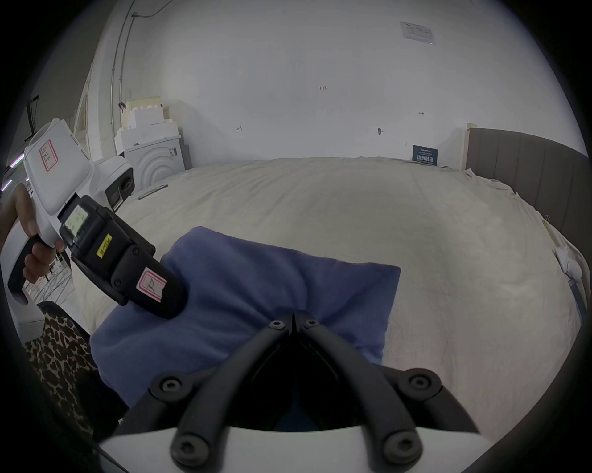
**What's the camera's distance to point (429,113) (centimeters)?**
68.5

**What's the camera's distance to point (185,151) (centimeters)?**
134.7

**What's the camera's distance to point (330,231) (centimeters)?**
24.0

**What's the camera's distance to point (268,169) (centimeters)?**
65.6

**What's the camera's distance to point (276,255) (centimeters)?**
15.2

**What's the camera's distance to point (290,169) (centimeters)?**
62.4

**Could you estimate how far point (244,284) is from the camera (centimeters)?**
13.7

